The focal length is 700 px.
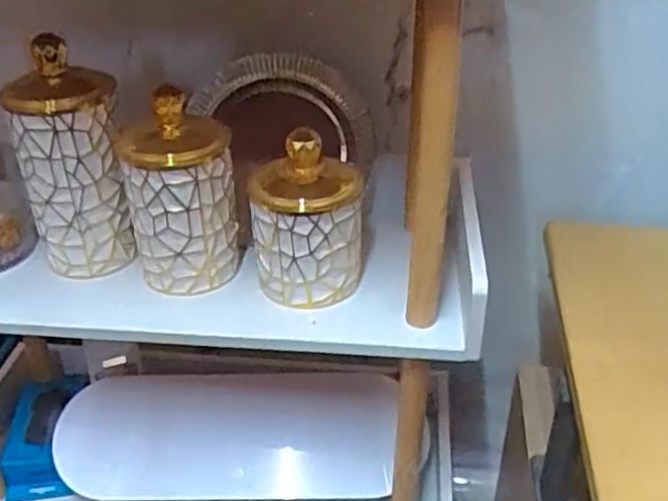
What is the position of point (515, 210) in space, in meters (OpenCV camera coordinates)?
(0.244, -0.055, 0.953)

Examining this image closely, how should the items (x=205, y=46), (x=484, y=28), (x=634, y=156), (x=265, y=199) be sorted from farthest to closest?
(x=205, y=46) > (x=634, y=156) > (x=484, y=28) > (x=265, y=199)

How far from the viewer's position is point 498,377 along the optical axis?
1075 mm

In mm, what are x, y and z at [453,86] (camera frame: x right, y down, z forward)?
(93, -128, 545)

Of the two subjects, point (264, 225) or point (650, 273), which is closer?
point (264, 225)

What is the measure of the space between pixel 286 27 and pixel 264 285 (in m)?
0.362

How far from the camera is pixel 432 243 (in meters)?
0.617

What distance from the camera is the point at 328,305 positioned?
66.2cm

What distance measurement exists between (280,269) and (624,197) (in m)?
0.493

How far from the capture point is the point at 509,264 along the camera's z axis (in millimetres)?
976

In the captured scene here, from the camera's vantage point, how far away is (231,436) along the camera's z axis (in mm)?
819

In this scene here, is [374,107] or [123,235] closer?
[123,235]

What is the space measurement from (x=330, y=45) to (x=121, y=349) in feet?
1.601

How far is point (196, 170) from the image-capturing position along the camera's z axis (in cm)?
61.8

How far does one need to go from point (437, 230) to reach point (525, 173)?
14.52 inches

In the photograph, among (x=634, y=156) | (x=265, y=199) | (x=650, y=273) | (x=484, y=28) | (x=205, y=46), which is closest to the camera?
(x=265, y=199)

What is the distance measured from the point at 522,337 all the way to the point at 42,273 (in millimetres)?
660

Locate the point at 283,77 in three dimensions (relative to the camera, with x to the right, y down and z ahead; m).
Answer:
(-0.056, -0.194, 0.778)

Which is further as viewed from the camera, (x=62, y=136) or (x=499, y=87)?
(x=499, y=87)

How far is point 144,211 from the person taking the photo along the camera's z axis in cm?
64.5

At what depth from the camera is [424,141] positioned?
58.4 cm

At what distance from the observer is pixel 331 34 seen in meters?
0.877

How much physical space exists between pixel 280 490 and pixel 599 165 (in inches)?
21.72
